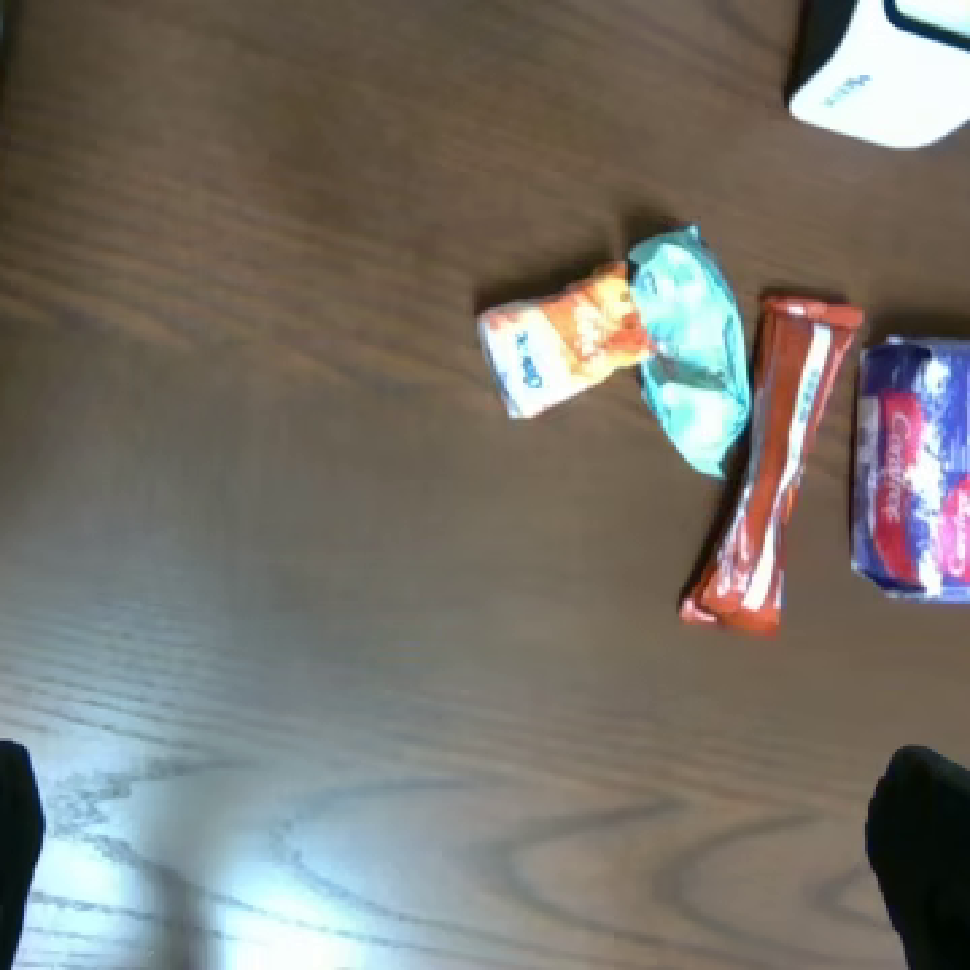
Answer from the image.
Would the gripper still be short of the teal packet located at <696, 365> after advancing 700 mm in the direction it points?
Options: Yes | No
No
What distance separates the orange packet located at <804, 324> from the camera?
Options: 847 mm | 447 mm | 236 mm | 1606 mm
447 mm
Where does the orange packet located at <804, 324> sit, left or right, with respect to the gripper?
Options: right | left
right
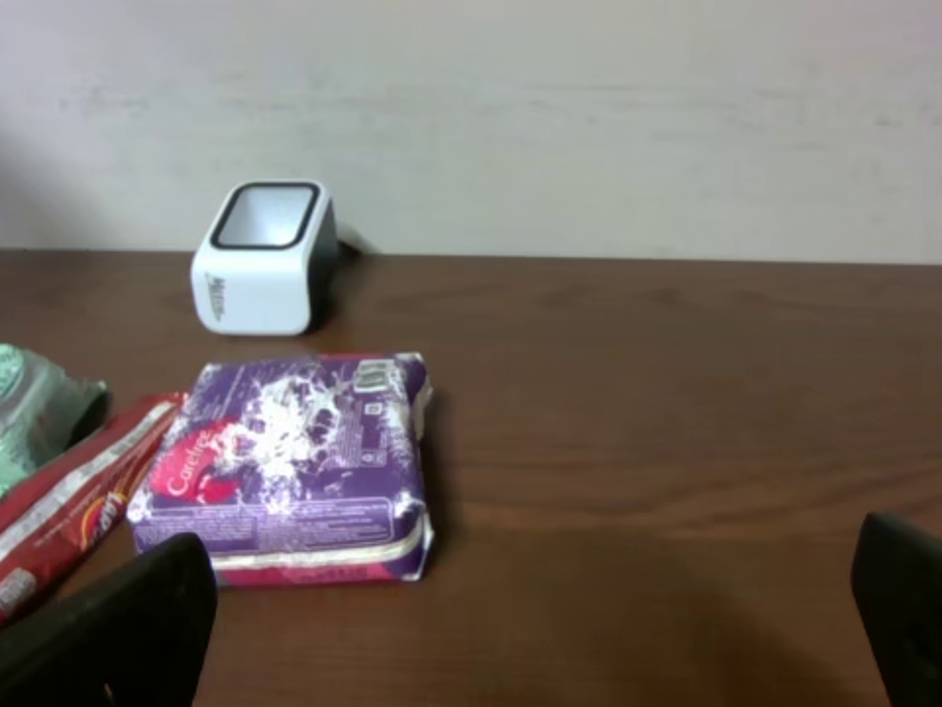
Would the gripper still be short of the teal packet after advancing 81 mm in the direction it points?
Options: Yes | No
Yes
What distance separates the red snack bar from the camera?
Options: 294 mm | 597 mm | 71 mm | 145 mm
294 mm
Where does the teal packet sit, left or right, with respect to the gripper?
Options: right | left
left
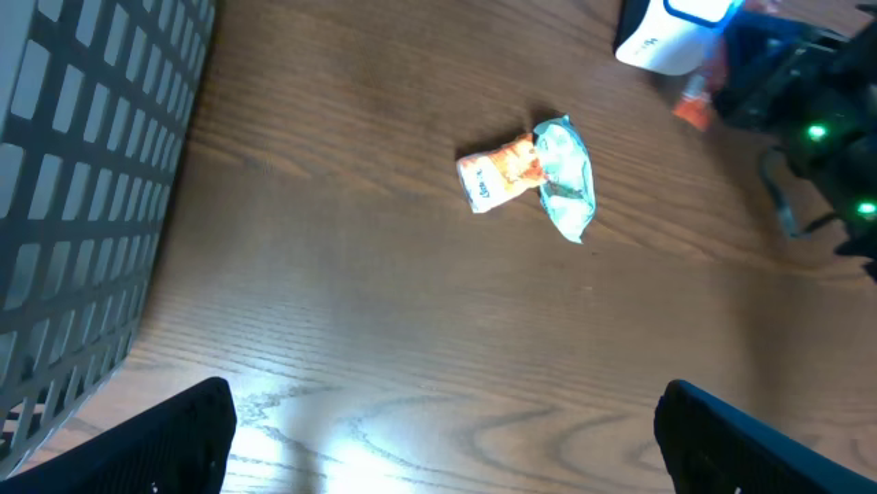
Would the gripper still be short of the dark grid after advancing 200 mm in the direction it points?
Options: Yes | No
No
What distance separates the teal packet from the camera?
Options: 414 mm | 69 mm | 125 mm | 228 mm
414 mm
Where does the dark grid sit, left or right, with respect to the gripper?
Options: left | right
left
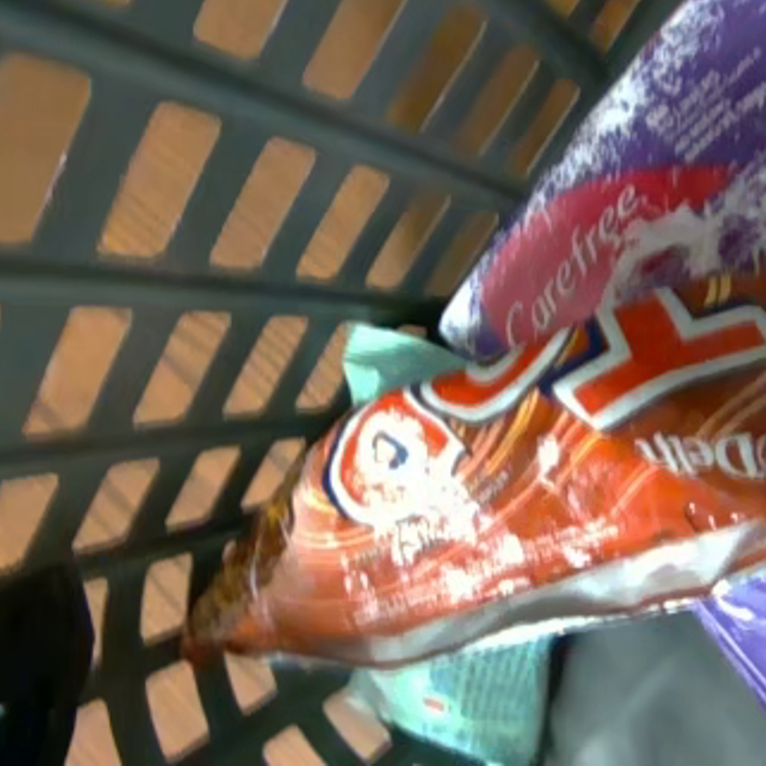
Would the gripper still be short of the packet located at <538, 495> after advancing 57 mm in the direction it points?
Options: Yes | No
No
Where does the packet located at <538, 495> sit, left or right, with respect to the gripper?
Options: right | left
right
